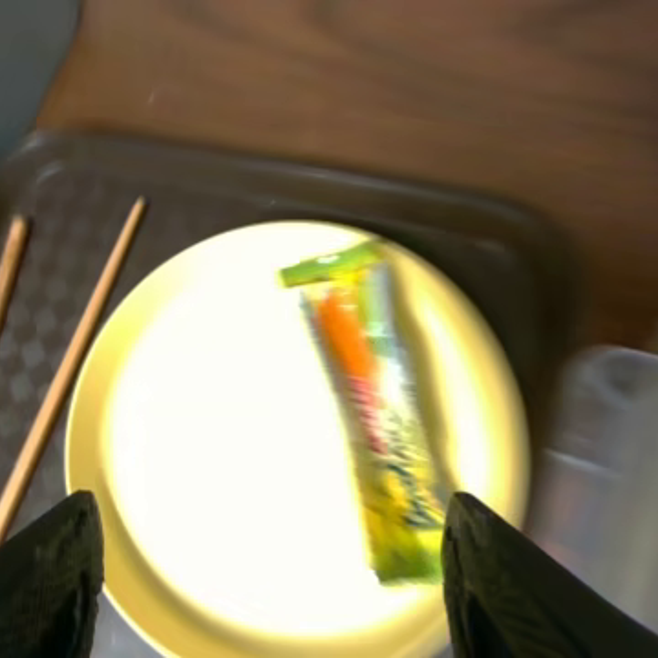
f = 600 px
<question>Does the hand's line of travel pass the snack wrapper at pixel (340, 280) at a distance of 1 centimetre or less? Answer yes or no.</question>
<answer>No</answer>
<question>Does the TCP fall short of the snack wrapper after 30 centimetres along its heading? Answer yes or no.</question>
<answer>No</answer>
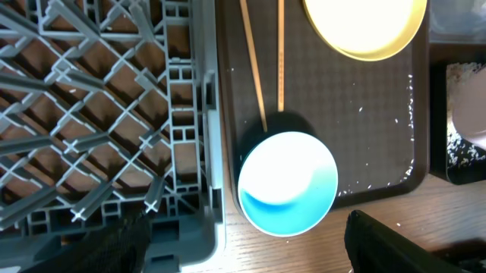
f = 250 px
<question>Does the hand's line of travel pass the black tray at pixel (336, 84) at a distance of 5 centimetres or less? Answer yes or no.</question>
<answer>No</answer>
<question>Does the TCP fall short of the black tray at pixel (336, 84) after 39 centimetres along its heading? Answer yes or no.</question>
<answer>No</answer>
